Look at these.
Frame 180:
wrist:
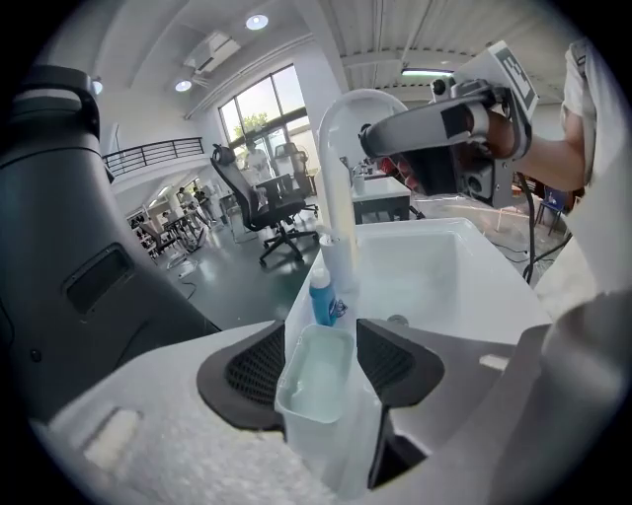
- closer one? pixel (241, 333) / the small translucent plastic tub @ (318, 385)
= pixel (241, 333)
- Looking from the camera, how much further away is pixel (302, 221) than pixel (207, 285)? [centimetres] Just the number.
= 107
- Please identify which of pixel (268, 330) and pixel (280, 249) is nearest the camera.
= pixel (268, 330)
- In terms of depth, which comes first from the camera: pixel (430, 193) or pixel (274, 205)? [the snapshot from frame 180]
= pixel (430, 193)
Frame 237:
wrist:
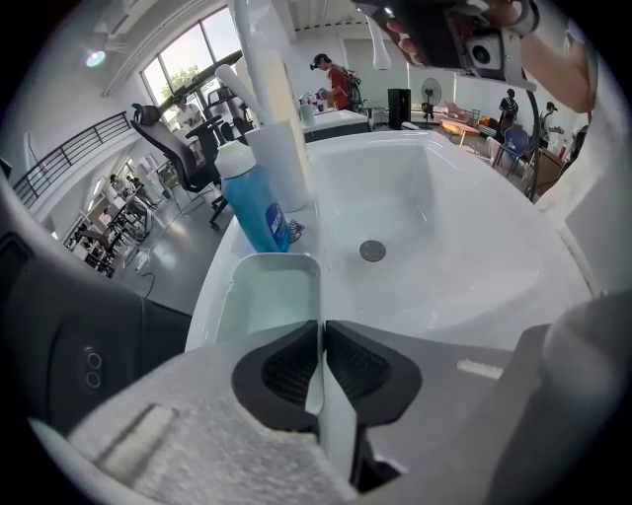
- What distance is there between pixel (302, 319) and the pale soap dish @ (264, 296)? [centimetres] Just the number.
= 4
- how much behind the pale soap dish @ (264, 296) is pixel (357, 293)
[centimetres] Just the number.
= 15
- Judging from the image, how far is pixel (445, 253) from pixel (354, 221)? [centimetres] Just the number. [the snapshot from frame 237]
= 23
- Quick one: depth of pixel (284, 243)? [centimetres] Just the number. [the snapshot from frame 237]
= 15
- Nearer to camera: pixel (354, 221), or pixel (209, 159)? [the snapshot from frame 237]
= pixel (354, 221)
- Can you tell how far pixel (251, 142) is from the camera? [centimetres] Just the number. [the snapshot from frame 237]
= 13
